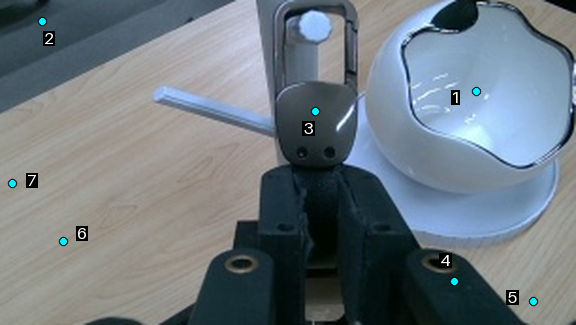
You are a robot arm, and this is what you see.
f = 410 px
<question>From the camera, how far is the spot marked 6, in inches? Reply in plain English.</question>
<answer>Somewhere near 11.7 in.</answer>
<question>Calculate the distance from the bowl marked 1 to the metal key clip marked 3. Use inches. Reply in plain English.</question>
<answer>Around 9.8 in, point to point.</answer>
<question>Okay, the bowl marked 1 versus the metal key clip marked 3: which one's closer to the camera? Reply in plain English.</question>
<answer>The metal key clip sits closer.</answer>
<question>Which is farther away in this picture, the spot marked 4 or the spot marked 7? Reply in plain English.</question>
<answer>The spot marked 7 is farther.</answer>
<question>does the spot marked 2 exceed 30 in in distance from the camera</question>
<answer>yes</answer>
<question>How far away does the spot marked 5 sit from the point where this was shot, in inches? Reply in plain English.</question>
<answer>Approximately 10.3 in.</answer>
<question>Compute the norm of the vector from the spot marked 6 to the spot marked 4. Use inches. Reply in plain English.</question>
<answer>About 12.0 in, straight-line.</answer>
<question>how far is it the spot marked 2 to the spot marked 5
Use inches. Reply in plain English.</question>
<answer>68.0 in</answer>
